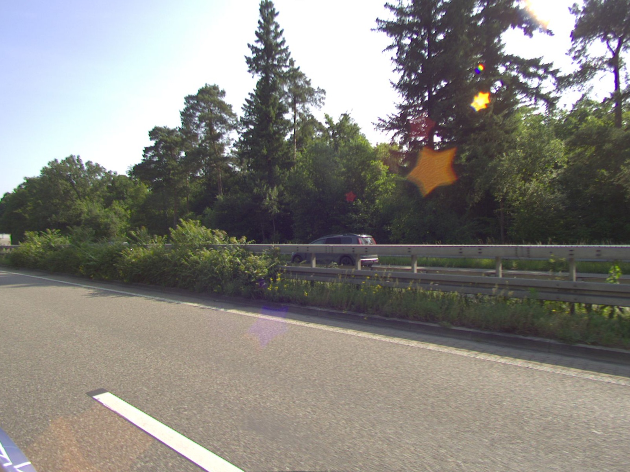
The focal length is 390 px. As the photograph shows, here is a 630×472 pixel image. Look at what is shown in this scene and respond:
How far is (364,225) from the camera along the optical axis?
122 ft

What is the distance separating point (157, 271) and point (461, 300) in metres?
9.00

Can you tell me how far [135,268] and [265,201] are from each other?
32230 mm

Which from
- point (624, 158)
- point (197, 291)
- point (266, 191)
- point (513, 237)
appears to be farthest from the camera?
point (266, 191)

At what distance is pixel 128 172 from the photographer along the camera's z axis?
67920 millimetres

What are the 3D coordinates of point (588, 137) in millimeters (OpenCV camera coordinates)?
(17125, -6048, 25195)

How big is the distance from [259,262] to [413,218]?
991 inches

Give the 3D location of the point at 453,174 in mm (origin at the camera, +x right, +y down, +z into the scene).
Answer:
(10953, -4773, 31601)

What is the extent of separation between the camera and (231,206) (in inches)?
1913

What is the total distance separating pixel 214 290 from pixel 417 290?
537 cm

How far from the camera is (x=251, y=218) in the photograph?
164ft

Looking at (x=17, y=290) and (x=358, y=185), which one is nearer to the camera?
(x=17, y=290)

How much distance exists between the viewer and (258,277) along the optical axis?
924 centimetres

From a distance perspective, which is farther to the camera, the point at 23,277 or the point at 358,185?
the point at 358,185

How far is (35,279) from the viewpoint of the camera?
54.0ft

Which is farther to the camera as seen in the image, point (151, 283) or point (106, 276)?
point (106, 276)

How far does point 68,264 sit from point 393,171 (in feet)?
108

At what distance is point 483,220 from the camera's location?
1393 inches

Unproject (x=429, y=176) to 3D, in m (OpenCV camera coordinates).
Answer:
(10.09, -5.17, 35.12)

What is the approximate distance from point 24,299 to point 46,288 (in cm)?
318

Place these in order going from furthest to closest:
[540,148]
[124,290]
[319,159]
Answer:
[319,159] → [540,148] → [124,290]

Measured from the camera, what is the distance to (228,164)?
54.7m

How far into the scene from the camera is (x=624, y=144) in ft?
74.4
